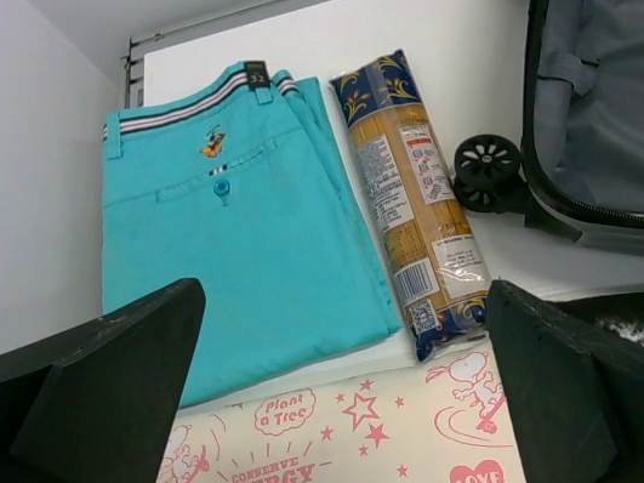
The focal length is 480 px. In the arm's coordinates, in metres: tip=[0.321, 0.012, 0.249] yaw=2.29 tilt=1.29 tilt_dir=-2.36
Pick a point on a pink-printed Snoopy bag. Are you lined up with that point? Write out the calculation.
Pink-printed Snoopy bag: pixel (334, 461)
Spot straight below the gripper: (410, 370)
Error right in the image ≈ -0.053 m
Error up in the image ≈ -0.060 m
Image right, in the arm's axes = (cos(yaw), sin(yaw)) = (cos(2.29), sin(2.29)) = (-0.659, 0.752)
Image up, in the arm's axes = (-sin(yaw), cos(yaw)) = (-0.752, -0.659)
Move = error right × image right + error up × image up = -0.053 × (-0.659, 0.752) + (-0.060) × (-0.752, -0.659) = (0.080, 0.000) m
Target = tip + move = (0.321, 0.012) + (0.080, 0.000) = (0.401, 0.012) m
Distance to move = √(0.080² + 0.000²) = 0.080 m
Lined up (within 0.02 m)? 0.080 ≥ 0.02, so no
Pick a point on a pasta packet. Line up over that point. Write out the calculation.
Pasta packet: pixel (412, 219)
Spot straight below the gripper: (410, 370)
Error right in the image ≈ 0.006 m
Error up in the image ≈ 0.121 m
Image right, in the arm's axes = (cos(yaw), sin(yaw)) = (cos(2.29), sin(2.29)) = (-0.659, 0.752)
Image up, in the arm's axes = (-sin(yaw), cos(yaw)) = (-0.752, -0.659)
Move = error right × image right + error up × image up = 0.006 × (-0.659, 0.752) + 0.121 × (-0.752, -0.659) = (-0.095, -0.075) m
Target = tip + move = (0.321, 0.012) + (-0.095, -0.075) = (0.226, -0.063) m
Distance to move = √((-0.095)² + (-0.075)²) = 0.121 m
Lined up already (within 0.02 m)? 0.121 ≥ 0.02, so no
